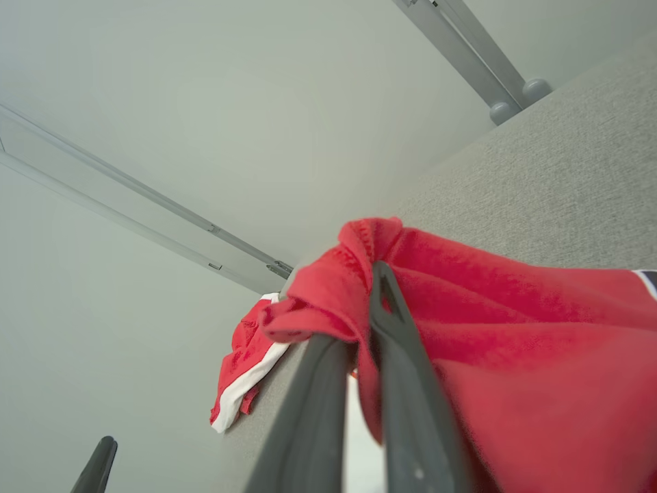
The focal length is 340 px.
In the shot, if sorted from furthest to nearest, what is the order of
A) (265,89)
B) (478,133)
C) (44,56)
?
1. (44,56)
2. (265,89)
3. (478,133)

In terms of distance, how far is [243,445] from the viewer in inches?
17.93

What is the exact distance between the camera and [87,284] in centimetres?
90.2

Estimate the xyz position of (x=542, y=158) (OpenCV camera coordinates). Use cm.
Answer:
(17.4, -7.2, 26.0)

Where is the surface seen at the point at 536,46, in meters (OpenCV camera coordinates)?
(0.338, -0.325, 0.514)

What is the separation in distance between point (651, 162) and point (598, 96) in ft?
0.328

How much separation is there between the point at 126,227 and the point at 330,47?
2.448 ft

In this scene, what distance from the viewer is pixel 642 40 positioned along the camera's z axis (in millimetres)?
245

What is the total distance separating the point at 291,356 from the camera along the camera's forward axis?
452 mm

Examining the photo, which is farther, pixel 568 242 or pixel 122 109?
pixel 122 109

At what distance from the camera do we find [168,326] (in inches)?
37.84

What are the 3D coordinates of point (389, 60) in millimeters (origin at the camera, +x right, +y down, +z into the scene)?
(113, -345, 613)

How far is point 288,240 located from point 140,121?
1.892 ft

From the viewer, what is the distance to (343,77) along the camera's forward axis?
672 mm

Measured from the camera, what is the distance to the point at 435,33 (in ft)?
1.810

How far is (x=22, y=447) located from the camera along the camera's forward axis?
0.756 meters

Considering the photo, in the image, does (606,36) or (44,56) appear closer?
(606,36)

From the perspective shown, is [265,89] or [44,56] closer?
[265,89]

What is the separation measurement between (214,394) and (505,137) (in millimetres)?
966

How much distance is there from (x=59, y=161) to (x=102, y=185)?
14.2cm

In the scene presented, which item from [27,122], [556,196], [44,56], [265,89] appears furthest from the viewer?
[27,122]

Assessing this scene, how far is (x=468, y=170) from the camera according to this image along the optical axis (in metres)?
0.349

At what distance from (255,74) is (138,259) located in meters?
0.603
